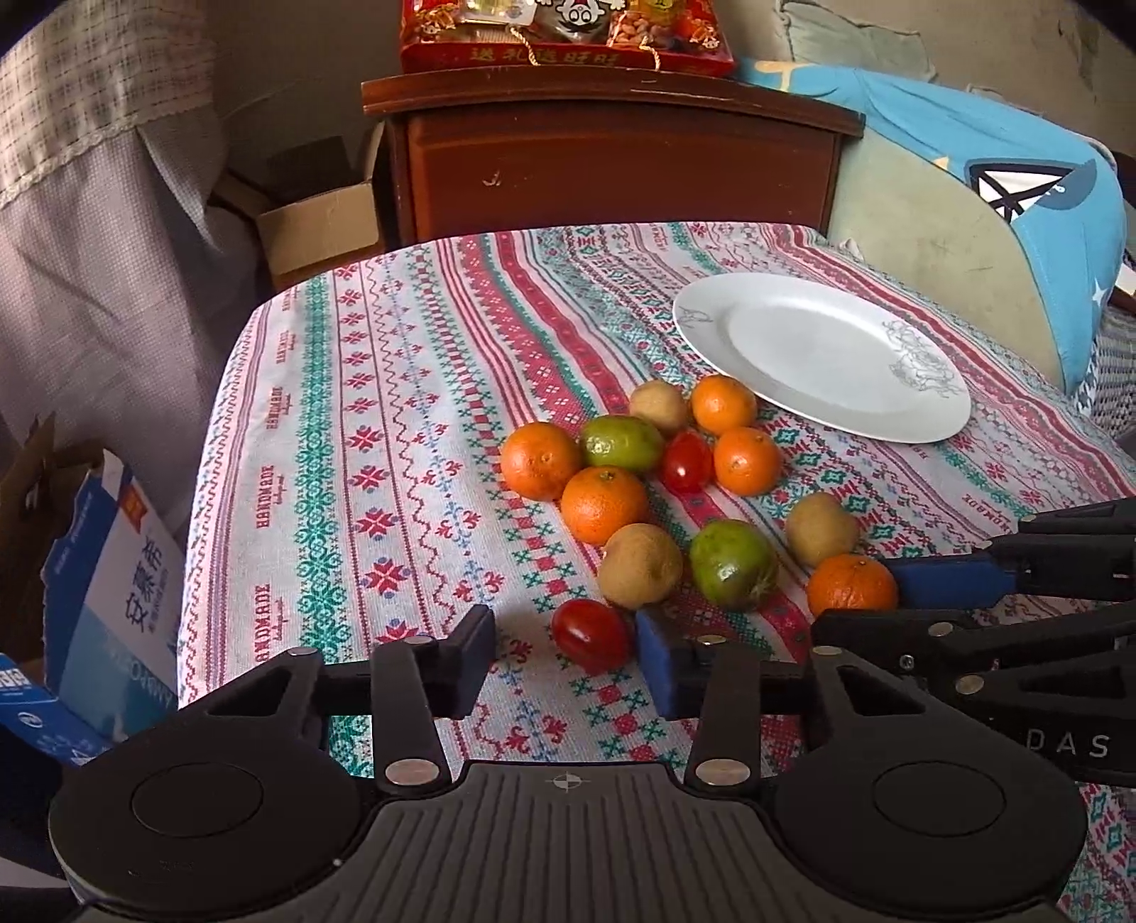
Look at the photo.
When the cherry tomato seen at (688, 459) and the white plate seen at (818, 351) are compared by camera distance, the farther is the white plate.
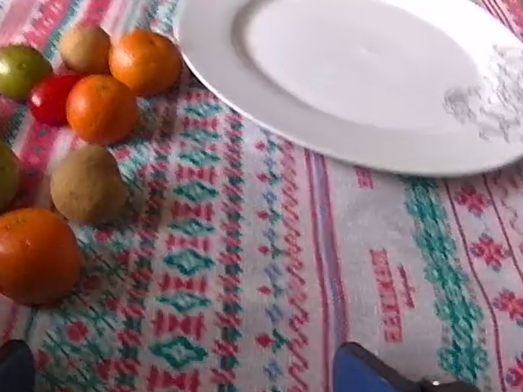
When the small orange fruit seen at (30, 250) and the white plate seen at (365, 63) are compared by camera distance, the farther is the white plate.
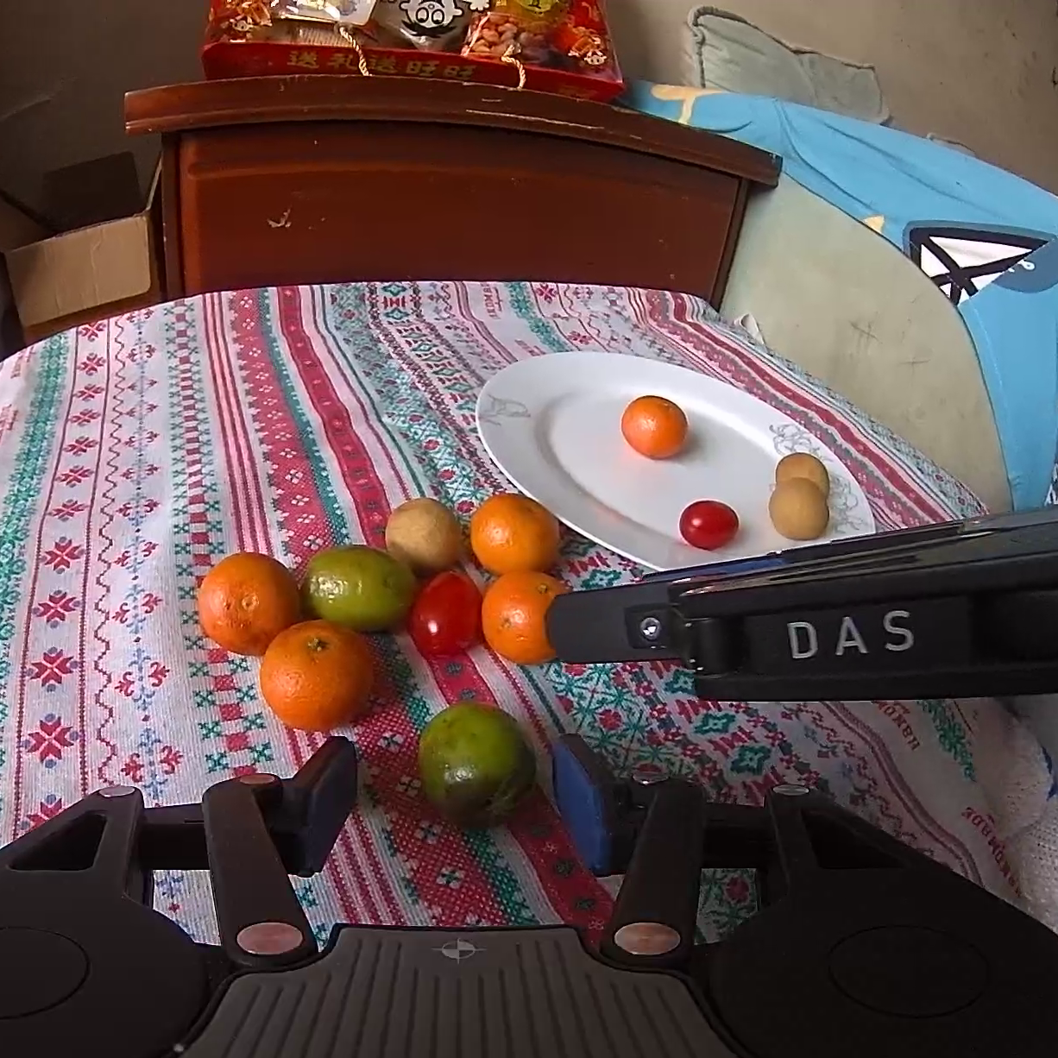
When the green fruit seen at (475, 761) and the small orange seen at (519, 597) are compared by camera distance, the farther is the small orange.
